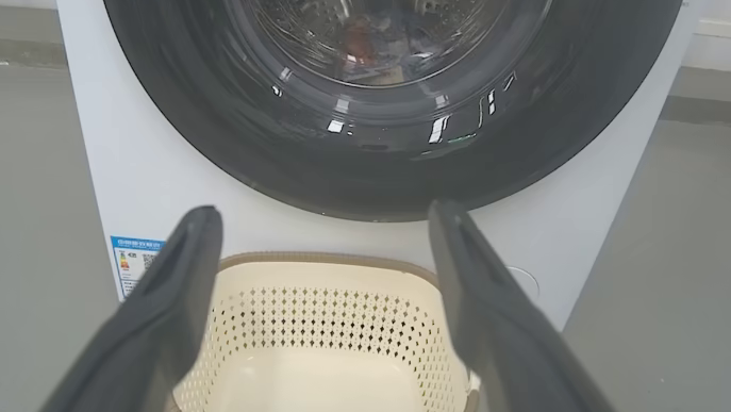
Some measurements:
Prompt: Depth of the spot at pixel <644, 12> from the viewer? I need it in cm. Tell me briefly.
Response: In this image, the depth of the spot at pixel <644, 12> is roughly 39.3 centimetres.

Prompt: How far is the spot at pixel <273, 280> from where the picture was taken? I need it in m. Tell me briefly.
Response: Relative to the camera, the spot at pixel <273, 280> sits at a depth of 0.593 metres.

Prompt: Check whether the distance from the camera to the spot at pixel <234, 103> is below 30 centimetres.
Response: No

